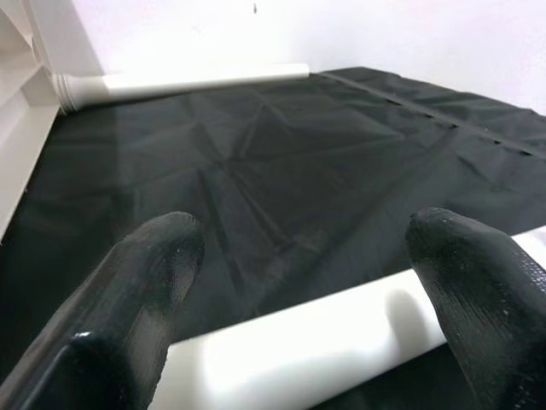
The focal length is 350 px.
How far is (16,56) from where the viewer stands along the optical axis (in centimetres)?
32.4

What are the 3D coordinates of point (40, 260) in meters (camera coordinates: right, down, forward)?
(-0.131, 0.032, 0.193)

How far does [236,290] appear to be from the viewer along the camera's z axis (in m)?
0.172

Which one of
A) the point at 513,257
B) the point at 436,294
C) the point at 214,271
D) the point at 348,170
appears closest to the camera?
the point at 513,257

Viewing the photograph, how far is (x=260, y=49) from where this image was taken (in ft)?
1.801

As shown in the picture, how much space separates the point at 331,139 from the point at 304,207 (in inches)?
5.02

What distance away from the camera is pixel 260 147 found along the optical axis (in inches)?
12.96

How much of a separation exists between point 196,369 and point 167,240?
49 mm

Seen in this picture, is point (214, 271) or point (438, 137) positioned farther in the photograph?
point (438, 137)

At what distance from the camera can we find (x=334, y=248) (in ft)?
0.653

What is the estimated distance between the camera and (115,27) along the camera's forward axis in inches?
18.47

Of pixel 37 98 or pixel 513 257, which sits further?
pixel 37 98

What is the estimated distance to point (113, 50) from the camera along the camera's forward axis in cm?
47.9

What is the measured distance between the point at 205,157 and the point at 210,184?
0.165 ft

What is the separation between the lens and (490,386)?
0.220 ft

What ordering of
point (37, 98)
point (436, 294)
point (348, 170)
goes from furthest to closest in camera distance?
point (37, 98) → point (348, 170) → point (436, 294)

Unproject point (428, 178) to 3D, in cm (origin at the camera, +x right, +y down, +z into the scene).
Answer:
(12.0, -2.0, 27.0)

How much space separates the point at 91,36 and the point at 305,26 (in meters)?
0.316

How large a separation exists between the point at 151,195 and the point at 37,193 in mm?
85

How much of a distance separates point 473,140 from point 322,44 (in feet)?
1.116

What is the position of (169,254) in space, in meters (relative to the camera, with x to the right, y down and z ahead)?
(-0.023, 0.011, 0.075)

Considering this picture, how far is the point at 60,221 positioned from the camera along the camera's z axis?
0.741 ft

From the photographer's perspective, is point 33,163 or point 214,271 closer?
point 214,271
